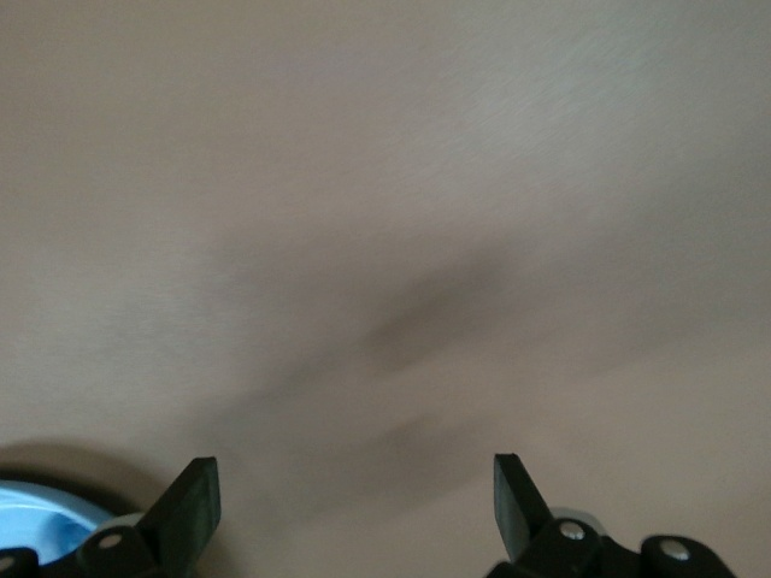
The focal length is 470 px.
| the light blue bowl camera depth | 226 mm |
